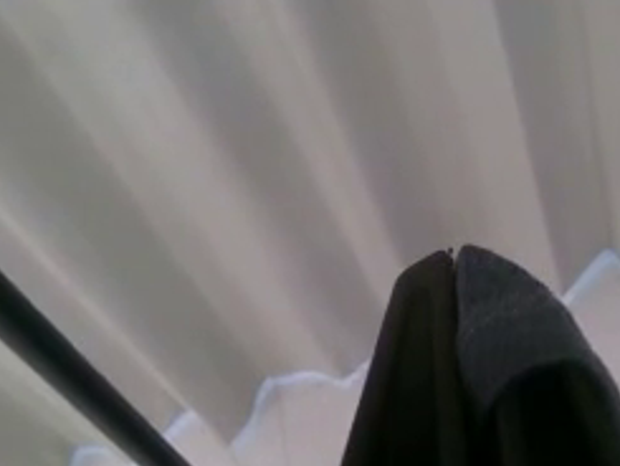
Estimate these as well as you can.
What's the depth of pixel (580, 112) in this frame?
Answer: 1172 mm.
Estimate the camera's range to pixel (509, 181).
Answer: 1217 mm.
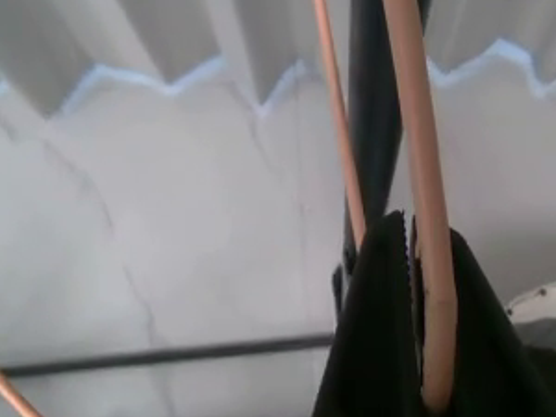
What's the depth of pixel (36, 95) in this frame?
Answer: 1197 mm.
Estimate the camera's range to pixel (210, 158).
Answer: 1197 mm.
